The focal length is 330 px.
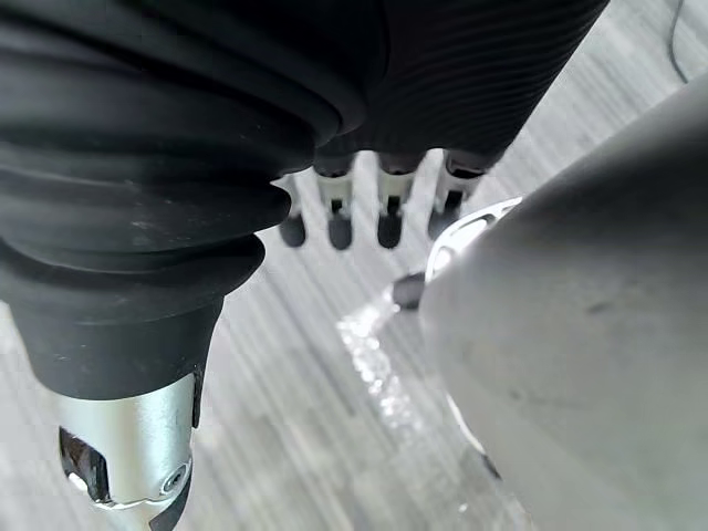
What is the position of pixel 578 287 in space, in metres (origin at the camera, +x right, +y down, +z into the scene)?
(0.055, 0.002, 0.079)

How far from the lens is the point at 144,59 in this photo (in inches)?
1.54

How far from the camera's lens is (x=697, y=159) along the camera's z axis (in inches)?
2.40

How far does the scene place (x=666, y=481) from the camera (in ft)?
0.209

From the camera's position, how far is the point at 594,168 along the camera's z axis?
0.084 metres

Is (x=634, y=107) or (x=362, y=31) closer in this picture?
(x=362, y=31)

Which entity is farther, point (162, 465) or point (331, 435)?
point (331, 435)

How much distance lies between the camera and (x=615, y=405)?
0.236 feet

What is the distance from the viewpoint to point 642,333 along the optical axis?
67 mm

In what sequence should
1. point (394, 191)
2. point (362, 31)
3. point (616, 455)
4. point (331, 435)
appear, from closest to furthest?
point (362, 31)
point (616, 455)
point (394, 191)
point (331, 435)

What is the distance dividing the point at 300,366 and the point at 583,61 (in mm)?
737

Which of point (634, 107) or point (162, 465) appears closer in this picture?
point (162, 465)

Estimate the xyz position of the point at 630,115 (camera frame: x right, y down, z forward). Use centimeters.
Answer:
(49.5, -28.5, 57.6)

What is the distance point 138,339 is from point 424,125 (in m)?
0.071

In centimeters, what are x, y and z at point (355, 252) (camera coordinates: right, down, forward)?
(1.8, -4.6, 58.7)

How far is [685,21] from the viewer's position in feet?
1.910

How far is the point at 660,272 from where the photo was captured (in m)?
0.064

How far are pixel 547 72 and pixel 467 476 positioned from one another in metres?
0.625

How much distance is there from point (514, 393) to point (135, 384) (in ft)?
0.322

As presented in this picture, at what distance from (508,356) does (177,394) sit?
3.60 inches

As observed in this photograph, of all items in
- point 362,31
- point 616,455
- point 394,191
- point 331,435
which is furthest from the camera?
point 331,435

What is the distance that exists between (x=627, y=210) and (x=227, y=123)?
0.266 feet

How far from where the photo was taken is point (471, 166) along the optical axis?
102mm
